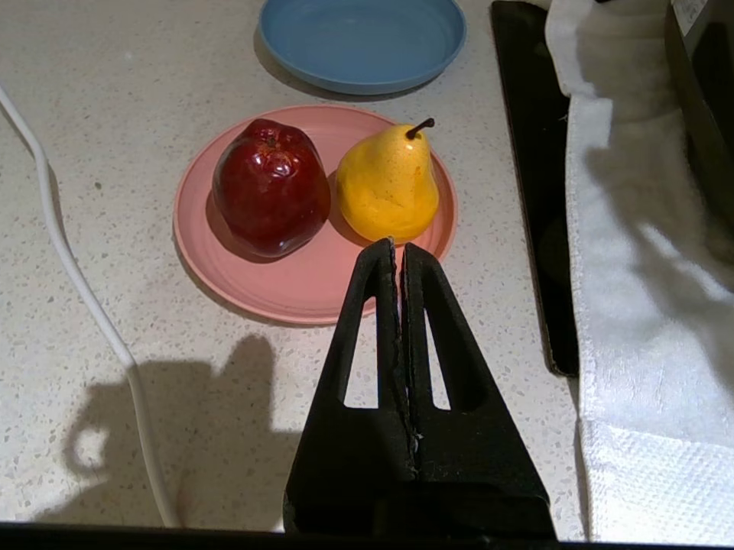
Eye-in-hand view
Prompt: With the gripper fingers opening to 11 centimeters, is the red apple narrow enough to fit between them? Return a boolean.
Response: True

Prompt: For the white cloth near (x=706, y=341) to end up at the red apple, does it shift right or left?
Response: Left.

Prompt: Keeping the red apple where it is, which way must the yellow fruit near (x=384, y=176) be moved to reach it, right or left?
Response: Left.

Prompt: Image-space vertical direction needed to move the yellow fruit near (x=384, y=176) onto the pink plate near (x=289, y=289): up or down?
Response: Down.

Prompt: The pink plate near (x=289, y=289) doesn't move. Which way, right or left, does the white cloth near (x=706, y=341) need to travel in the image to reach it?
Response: Left.

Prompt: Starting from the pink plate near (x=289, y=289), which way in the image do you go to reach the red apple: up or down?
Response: Up.

